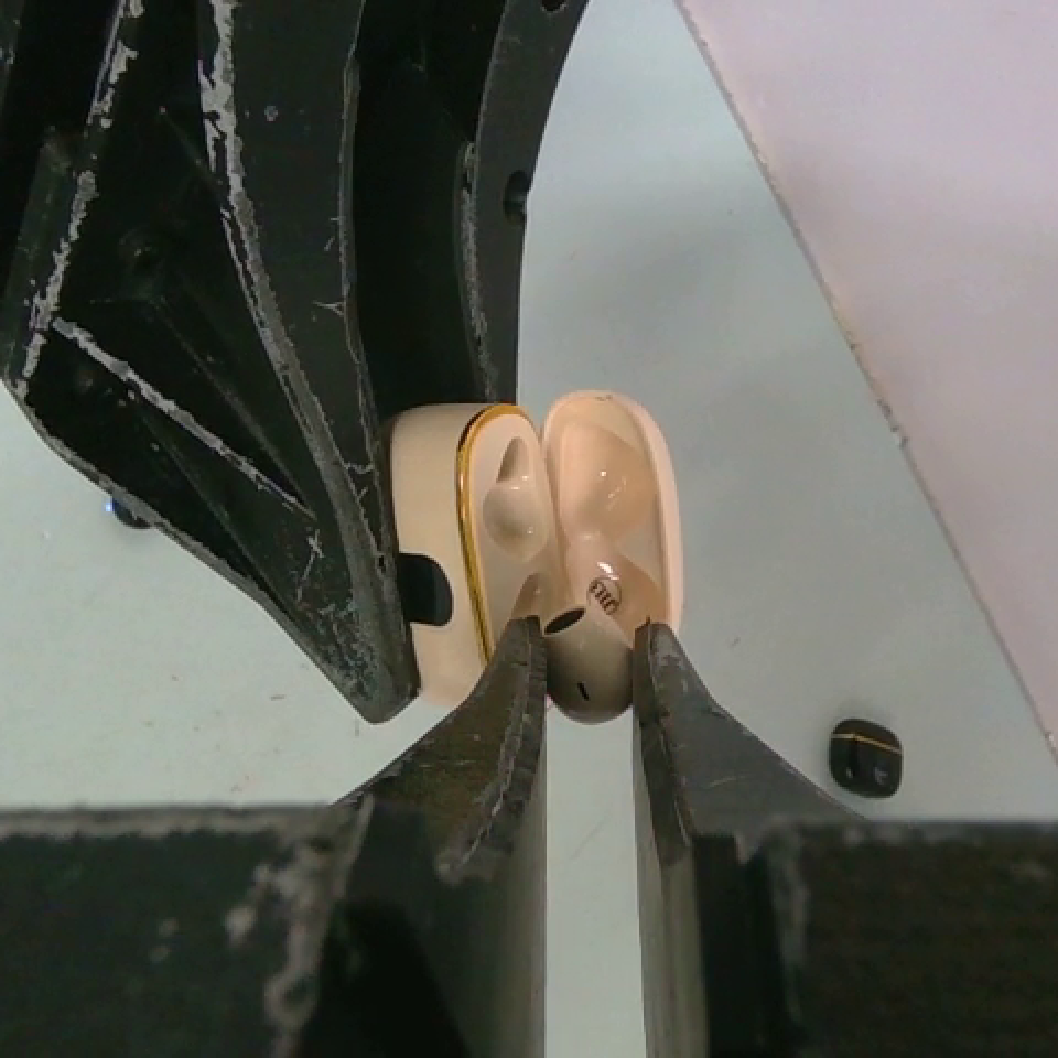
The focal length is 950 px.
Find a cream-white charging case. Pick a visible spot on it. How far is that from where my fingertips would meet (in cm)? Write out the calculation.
Where the fingertips would meet: at (595, 642), depth: about 14.9 cm
Cream-white charging case: at (534, 508), depth: about 15.3 cm
Ahead = object depth - fingertip depth = 15.3 - 14.9 = 0.4 cm
Right of the fingertips: about -1.0 cm
Down from the fingertips: about -2.1 cm
Distance = sqrt(ahead^2 + right^2 + down^2) = sqrt(0.4^2 + (-1.0)^2 + (-2.1)^2) = 2.4 cm
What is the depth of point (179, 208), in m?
0.136
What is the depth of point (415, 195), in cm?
15.3
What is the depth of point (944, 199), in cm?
62.9
